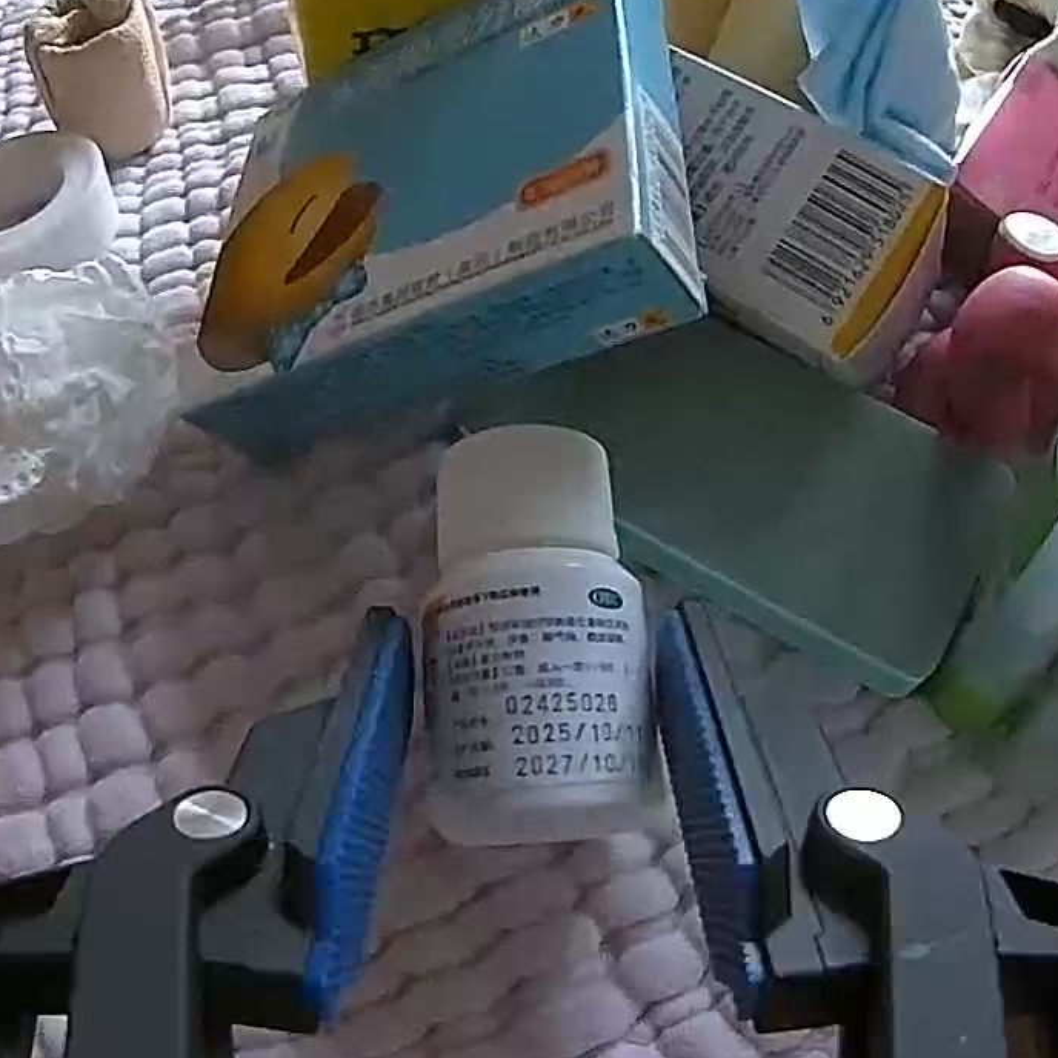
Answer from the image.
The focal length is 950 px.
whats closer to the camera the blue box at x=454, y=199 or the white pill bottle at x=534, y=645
The white pill bottle.

